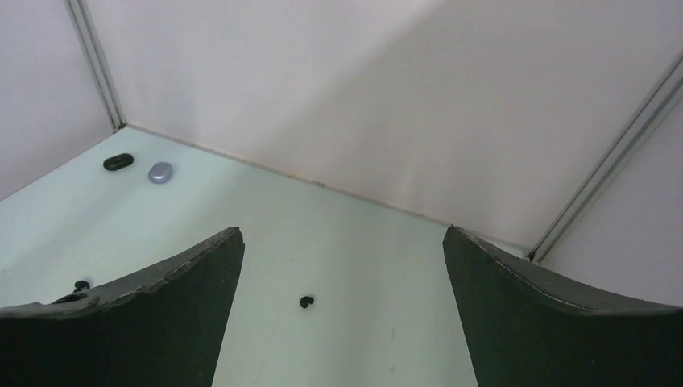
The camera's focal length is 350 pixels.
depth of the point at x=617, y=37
21.2in
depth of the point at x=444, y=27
23.9in
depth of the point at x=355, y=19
25.4in
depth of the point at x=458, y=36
23.9in
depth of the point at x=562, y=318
2.7in
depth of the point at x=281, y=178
35.2in
